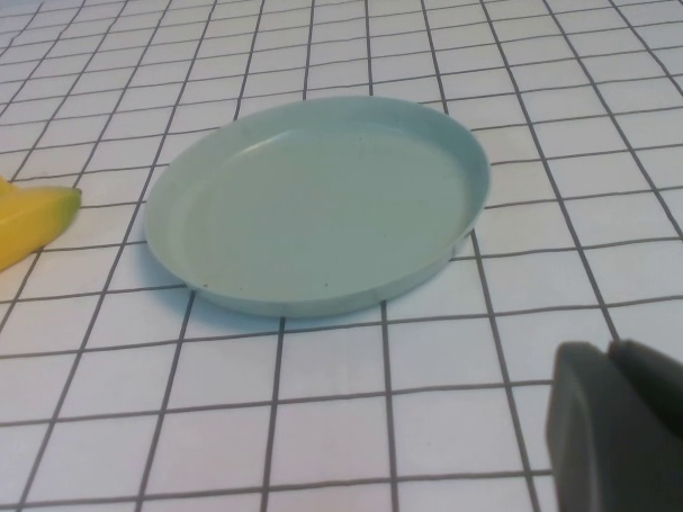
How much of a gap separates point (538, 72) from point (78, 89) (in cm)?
35.8

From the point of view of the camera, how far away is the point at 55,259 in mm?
377

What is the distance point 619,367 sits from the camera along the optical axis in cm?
10.4

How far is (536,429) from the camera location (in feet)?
0.855

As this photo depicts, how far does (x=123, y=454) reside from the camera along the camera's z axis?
273 millimetres

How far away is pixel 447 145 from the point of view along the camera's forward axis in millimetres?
403

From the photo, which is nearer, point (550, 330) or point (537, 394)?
point (537, 394)

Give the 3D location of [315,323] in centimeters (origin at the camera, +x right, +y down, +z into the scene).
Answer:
(-1.2, 3.2, 31.5)

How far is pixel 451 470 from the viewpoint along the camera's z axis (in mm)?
251

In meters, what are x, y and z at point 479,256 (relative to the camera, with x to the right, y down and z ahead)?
(0.069, 0.000, 0.339)

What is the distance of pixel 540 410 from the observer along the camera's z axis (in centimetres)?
26.7

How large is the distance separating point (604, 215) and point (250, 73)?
11.87 inches

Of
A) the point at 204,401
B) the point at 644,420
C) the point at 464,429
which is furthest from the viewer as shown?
the point at 204,401

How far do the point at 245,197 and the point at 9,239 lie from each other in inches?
5.03

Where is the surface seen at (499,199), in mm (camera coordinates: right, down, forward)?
(87, -31, 374)

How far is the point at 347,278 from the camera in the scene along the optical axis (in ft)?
1.091

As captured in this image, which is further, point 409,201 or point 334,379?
point 409,201

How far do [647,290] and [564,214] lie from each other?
0.065 m

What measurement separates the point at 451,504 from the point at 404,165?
21.4 cm

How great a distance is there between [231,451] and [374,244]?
0.132 metres

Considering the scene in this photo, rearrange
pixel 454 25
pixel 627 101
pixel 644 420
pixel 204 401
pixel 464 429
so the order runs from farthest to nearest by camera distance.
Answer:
1. pixel 454 25
2. pixel 627 101
3. pixel 204 401
4. pixel 464 429
5. pixel 644 420

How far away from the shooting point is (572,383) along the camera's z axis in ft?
0.330

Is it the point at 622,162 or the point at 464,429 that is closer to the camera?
the point at 464,429
